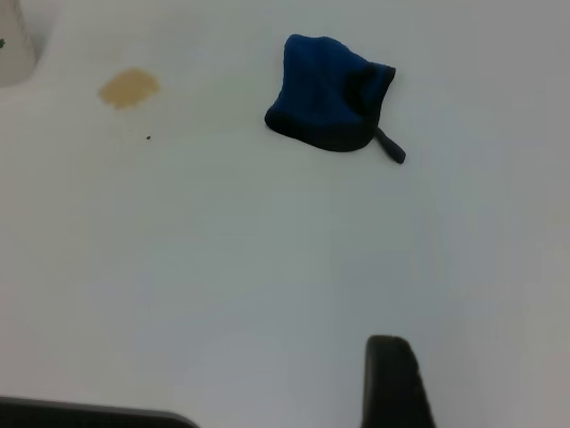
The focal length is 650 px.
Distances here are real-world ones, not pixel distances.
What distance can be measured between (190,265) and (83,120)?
0.597ft

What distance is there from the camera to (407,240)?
53.3cm

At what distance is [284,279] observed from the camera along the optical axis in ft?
1.686

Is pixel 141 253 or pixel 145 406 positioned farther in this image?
pixel 141 253

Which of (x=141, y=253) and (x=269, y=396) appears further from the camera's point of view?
(x=141, y=253)

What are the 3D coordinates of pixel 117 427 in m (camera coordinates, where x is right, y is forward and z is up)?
(-0.116, 0.455, -0.148)

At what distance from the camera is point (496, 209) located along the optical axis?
0.549 m

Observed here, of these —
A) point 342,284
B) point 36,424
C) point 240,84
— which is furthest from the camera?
point 240,84

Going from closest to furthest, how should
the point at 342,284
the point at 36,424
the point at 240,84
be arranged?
the point at 36,424
the point at 342,284
the point at 240,84

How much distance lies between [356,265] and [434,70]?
0.224m

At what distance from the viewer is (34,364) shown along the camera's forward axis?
47.7 cm

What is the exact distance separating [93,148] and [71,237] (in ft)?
0.296

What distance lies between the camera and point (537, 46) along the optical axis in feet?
2.110

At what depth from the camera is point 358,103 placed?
23.56 inches

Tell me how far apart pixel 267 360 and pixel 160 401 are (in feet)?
0.267

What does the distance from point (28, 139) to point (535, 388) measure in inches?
18.16

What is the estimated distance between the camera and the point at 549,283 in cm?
51.6

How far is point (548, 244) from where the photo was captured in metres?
0.533

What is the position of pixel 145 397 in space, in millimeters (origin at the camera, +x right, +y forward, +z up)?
(-100, 466, -130)

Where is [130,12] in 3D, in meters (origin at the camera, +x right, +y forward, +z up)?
(-0.158, 0.663, 0.206)

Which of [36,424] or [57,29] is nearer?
[36,424]

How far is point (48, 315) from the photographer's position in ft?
1.627

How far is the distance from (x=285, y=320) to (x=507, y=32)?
1.227 feet
